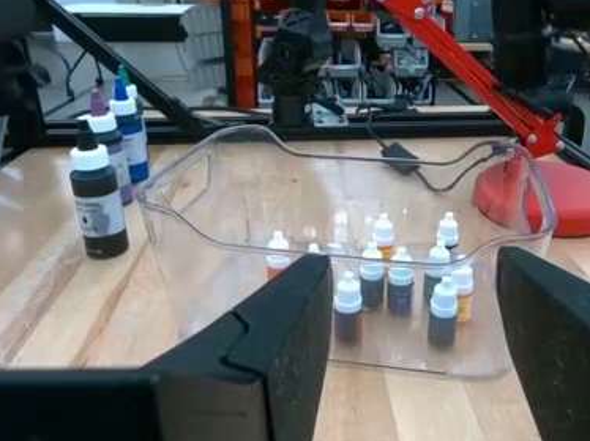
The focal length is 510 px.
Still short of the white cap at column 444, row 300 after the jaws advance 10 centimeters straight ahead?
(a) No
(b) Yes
b
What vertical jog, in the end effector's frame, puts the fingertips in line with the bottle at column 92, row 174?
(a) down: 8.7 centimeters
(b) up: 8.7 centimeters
a
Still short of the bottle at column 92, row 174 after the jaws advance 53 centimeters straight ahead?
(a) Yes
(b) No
b
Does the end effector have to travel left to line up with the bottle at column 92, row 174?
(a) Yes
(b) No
a
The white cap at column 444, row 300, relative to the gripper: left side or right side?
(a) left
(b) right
b
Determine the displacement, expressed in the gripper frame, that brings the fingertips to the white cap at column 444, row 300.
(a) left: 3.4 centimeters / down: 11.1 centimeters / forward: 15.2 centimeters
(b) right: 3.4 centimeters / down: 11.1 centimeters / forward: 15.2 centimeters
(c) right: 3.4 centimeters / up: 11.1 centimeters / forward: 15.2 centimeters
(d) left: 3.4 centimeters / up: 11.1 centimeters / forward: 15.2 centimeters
b
